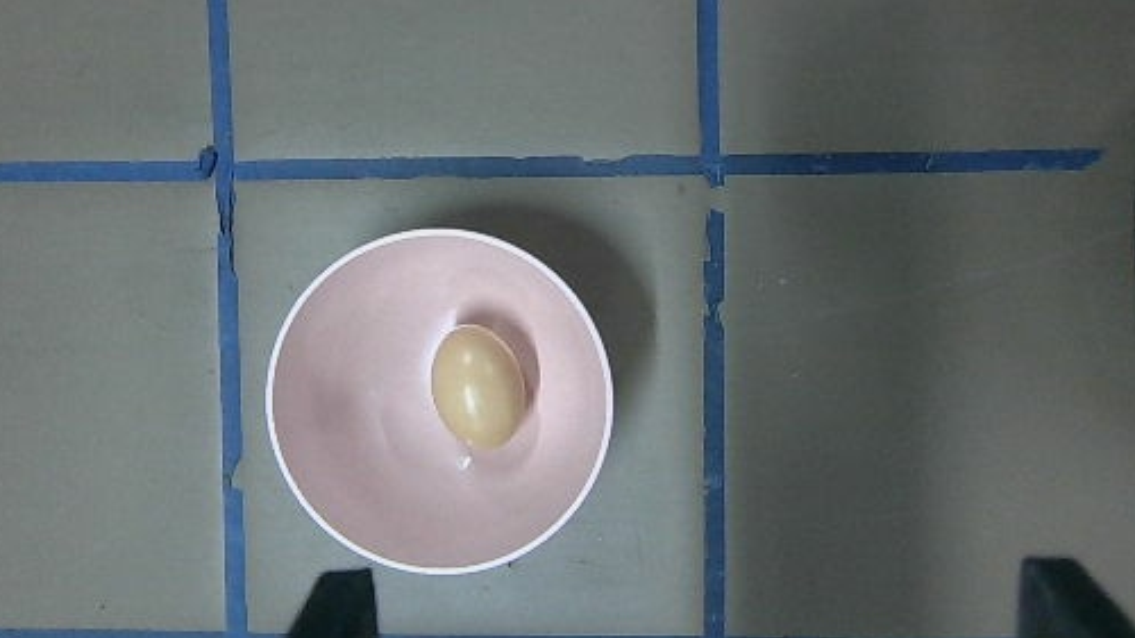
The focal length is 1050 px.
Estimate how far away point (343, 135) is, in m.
0.516
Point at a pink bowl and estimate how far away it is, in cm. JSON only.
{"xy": [371, 462], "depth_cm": 49.0}
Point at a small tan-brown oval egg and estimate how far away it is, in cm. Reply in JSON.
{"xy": [477, 384], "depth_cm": 48.2}
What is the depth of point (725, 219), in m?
0.510
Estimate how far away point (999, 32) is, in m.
0.499
